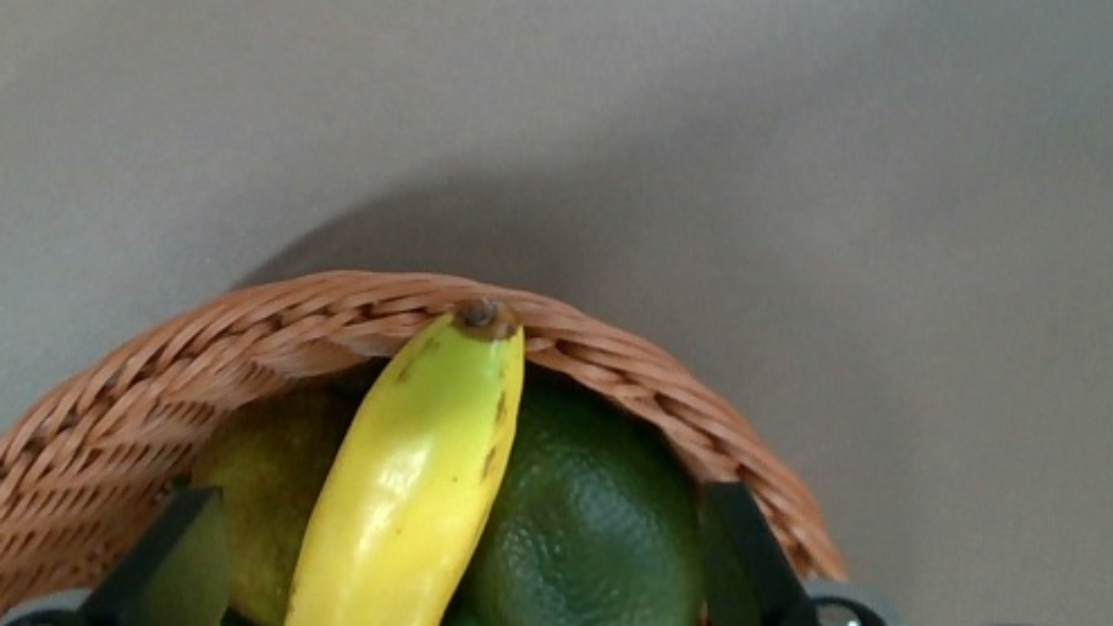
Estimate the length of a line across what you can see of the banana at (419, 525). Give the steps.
Real size ≈ 3.6 cm
Edge pixels: (321, 492), (475, 544)
Apparent size = √((475 − 321)² + (544 − 492)²) = 163 px
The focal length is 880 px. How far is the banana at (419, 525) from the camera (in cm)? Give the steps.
Depth = focal length × real size / apparent size = 880 × 3.6 / 163 = 19.4 cm
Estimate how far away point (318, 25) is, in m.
0.267
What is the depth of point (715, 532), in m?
0.137
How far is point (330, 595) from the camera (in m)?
0.188
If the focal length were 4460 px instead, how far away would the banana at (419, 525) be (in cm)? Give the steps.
Depth = focal length × real size / apparent size = 4460 × 3.6 / 163 = 98.5 cm
